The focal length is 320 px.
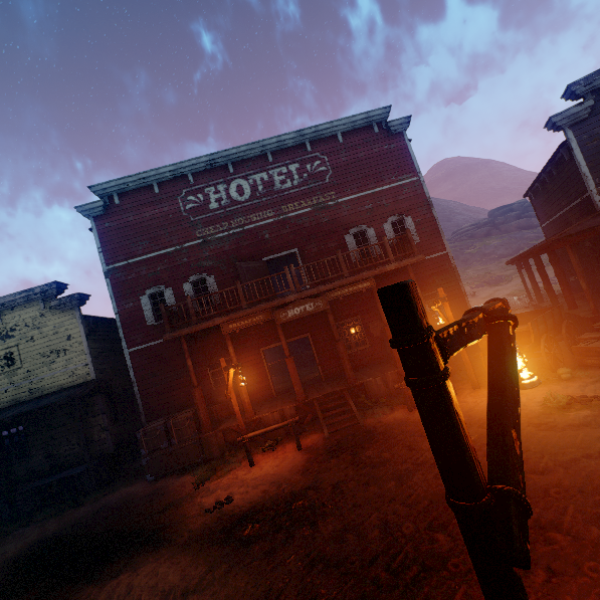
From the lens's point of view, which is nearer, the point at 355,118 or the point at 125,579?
the point at 125,579

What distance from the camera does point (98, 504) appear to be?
10863 mm

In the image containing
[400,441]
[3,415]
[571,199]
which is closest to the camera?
[400,441]

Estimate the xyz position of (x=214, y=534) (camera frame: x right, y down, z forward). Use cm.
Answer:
(-173, 476, 652)

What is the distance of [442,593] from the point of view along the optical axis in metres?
3.66

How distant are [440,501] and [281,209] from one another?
13.4m

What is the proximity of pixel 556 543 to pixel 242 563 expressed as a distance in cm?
456

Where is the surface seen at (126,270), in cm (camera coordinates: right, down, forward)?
(-809, -137, 1507)

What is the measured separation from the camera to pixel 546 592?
3.30 meters

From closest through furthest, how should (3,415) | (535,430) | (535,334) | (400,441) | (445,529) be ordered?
(445,529) < (535,430) < (400,441) < (535,334) < (3,415)

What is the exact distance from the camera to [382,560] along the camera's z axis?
175 inches

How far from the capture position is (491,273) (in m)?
40.0

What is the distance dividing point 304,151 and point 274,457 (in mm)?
13819

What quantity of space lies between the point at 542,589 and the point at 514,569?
2919mm

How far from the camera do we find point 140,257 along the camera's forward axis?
1516cm

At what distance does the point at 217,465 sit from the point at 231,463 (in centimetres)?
71

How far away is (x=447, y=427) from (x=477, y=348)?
627 inches

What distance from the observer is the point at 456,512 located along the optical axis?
5.17ft

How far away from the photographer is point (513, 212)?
5728cm

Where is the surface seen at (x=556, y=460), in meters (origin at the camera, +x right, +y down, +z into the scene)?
(4.33, 2.71, 5.37)

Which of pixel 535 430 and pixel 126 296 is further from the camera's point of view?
pixel 126 296

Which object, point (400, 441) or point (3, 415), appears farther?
point (3, 415)

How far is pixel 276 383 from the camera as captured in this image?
1937 centimetres
